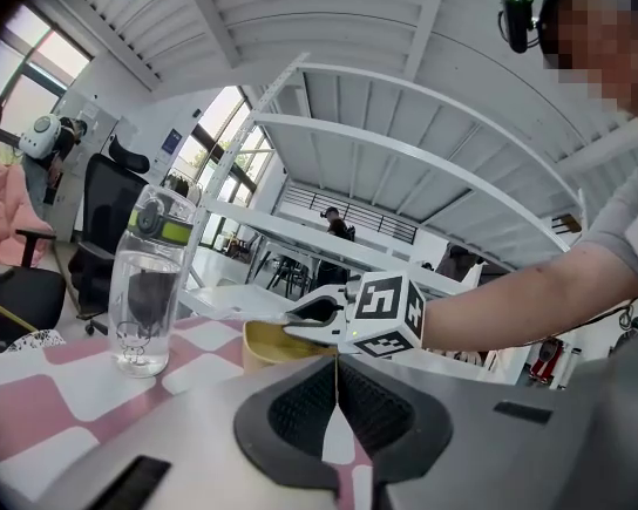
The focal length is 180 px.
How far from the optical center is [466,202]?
2.131 ft

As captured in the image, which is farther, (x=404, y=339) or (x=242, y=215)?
(x=242, y=215)

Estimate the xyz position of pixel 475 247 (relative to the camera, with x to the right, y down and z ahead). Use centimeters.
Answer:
(110.3, -7.2, 98.9)

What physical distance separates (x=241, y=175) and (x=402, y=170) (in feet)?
19.14

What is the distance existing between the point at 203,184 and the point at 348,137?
499.0 centimetres

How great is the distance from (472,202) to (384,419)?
3.025 feet

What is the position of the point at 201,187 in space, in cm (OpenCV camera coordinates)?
(-286.3, -167.7, 384.8)

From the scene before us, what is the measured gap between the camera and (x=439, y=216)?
0.87m

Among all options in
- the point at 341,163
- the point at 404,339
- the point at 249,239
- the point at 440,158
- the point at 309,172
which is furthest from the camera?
the point at 249,239

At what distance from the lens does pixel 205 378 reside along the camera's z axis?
0.525 feet

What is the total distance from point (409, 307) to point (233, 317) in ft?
1.13

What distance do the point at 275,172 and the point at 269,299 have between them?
20.177 ft

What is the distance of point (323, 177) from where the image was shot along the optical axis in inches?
40.90

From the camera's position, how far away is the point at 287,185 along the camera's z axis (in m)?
1.21

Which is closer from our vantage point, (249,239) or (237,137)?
(237,137)

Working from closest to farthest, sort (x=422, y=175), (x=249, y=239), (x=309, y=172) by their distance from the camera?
(x=422, y=175) → (x=309, y=172) → (x=249, y=239)

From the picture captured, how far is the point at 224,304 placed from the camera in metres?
0.62

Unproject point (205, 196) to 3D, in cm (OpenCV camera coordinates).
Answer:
(-43.2, -22.8, 61.6)

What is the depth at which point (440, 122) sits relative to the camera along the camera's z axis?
28.05 inches

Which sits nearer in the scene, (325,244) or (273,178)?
(325,244)

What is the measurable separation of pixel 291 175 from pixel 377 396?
124.7 cm

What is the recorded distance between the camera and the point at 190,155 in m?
3.48

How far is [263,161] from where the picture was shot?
19.723 feet
